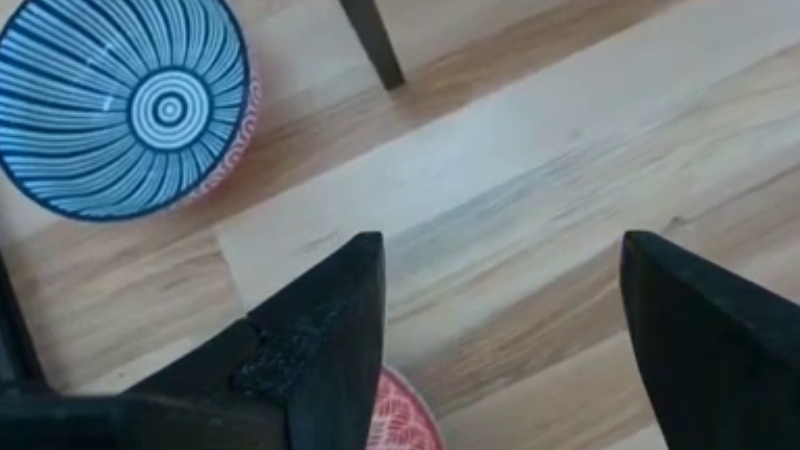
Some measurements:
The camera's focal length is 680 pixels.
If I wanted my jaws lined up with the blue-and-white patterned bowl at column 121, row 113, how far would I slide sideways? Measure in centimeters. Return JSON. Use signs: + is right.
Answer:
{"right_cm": -17.7}
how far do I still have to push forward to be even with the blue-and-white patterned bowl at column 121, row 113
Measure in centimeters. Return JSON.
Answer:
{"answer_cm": 23.5}
